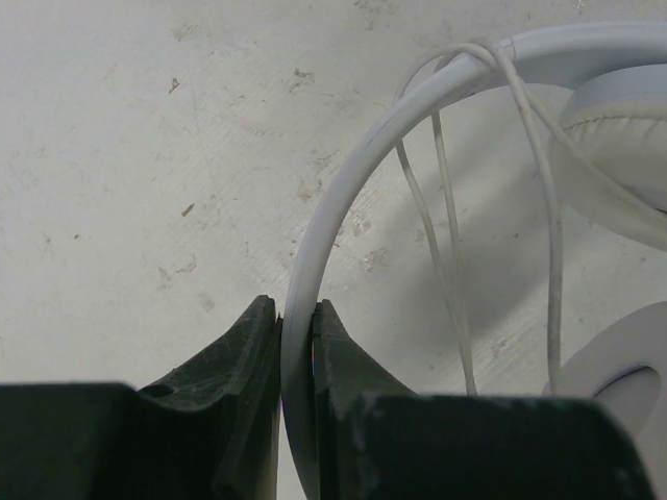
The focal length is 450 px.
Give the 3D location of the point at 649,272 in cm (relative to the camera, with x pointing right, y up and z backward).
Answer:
(19.4, -1.4, -28.4)

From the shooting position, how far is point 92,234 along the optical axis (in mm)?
343

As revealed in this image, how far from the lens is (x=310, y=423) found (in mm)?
119

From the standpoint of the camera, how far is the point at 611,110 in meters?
0.13

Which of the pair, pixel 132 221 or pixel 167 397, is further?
pixel 132 221

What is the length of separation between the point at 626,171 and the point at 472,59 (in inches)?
2.18

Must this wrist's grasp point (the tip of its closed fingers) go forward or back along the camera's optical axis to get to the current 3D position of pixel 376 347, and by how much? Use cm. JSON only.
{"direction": "forward", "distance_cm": 16.3}

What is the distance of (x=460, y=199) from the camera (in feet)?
0.98

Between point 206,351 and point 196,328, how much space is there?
252 millimetres

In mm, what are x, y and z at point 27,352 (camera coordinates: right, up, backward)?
(-253, -85, -357)

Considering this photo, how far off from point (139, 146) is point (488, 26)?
25.7 cm

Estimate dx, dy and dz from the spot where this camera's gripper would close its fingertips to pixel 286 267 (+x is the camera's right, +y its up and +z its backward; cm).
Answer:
(-2.2, 0.6, -17.1)

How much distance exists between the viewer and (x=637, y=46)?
129 millimetres

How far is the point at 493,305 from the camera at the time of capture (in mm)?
299

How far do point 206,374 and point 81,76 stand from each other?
347 mm

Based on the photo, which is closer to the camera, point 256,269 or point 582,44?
point 582,44

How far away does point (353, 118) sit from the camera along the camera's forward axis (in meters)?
0.31

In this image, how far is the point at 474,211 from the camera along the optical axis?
0.30 meters

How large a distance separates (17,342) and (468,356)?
356 millimetres

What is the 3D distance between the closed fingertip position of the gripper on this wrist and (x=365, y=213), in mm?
170

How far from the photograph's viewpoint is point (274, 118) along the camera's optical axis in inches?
12.46

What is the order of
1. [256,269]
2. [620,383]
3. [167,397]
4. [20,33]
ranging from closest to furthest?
[167,397], [620,383], [256,269], [20,33]

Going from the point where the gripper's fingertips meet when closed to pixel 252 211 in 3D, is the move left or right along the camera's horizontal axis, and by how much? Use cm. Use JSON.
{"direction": "left", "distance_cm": 4.6}

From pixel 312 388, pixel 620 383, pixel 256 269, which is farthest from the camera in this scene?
pixel 256 269

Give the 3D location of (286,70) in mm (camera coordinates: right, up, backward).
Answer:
(-33, 125, -314)

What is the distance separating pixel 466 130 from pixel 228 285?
7.68 inches

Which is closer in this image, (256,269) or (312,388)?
(312,388)
